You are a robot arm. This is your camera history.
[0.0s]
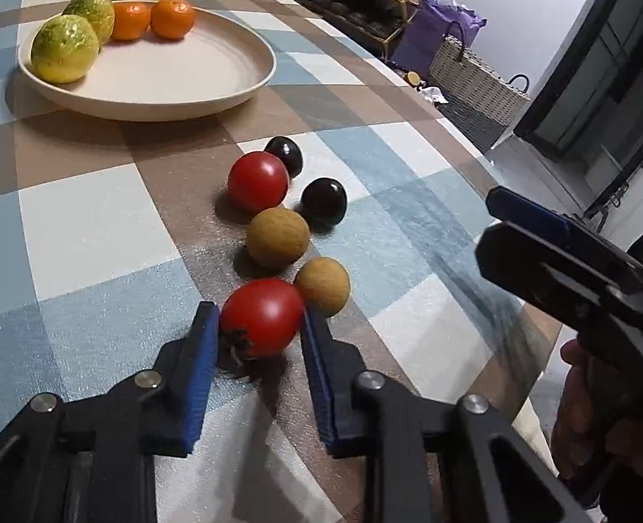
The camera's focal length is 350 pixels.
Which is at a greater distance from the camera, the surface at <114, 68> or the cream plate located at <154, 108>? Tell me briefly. The surface at <114, 68>.
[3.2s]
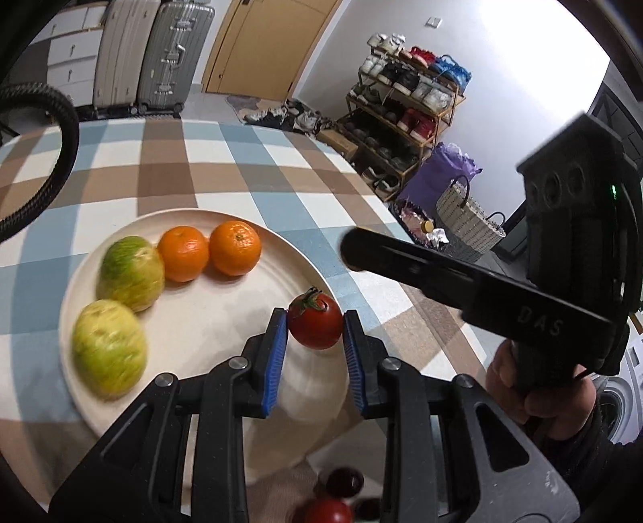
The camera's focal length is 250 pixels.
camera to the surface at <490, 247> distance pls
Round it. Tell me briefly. Maybe 103 centimeters.
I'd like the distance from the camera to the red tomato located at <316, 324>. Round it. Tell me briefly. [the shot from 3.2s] 12 centimeters from the camera.
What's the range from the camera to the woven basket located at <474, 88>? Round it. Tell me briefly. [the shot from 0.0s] I'd say 103 centimeters.
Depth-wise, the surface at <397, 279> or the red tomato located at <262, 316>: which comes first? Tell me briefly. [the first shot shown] The red tomato located at <262, 316> is nearer.
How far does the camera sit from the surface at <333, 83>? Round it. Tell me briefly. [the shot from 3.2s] 204 centimeters.
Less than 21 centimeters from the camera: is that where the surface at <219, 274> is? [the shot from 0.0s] yes
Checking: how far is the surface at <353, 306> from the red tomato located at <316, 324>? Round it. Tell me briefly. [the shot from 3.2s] The distance is about 14 centimeters.
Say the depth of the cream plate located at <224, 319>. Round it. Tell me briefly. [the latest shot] About 18 centimeters from the camera.
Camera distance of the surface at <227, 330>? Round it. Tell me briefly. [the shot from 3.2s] Looks like 18 centimeters.
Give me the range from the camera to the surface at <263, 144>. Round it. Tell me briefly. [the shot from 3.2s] Approximately 41 centimeters.
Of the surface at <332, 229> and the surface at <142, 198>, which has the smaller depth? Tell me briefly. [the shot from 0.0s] The nearer one is the surface at <142, 198>.
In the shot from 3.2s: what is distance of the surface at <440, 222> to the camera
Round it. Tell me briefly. That's 108 centimeters.
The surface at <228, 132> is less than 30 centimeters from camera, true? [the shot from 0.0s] yes
